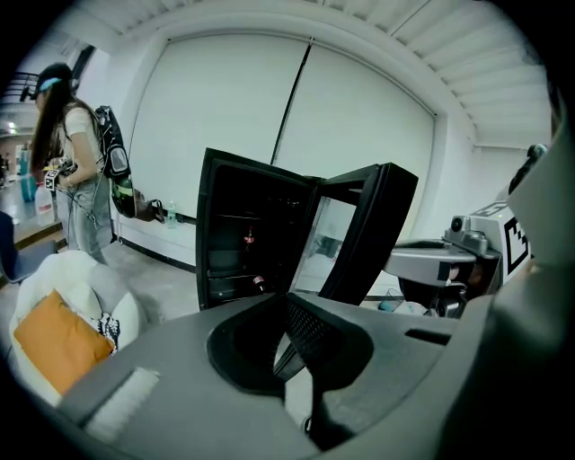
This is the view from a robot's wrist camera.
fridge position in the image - (246, 234)
